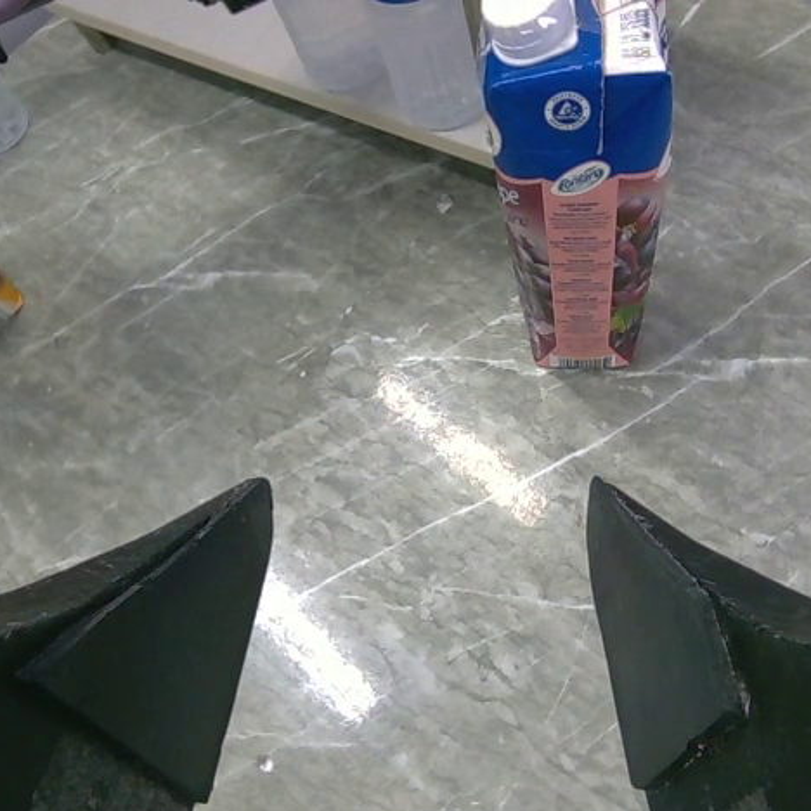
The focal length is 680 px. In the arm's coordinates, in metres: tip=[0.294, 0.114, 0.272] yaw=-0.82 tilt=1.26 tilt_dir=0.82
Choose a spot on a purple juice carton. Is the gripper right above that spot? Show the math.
Purple juice carton: at (577, 78)
Spot straight below the gripper: (539, 613)
Offset right in the image ~ 0.041 m
Offset up in the image ~ 0.151 m
Image right, in the arm's axes = (cos(yaw), sin(yaw)) = (cos(-0.82), sin(-0.82)) = (0.682, -0.731)
Image up, in the arm's axes = (-sin(yaw), cos(yaw)) = (0.731, 0.682)
Move = offset right * image right + offset up * image up = 0.041 * (0.682, -0.731) + 0.151 * (0.731, 0.682) = (0.138, 0.073) m
New position = tip + move = (0.294, 0.114) + (0.138, 0.073) = (0.432, 0.187) m
Distance to move = sqrt(0.138**2 + 0.073**2) = 0.156 m
Lined up (within 0.02 m)? 0.156 >= 0.02, so no
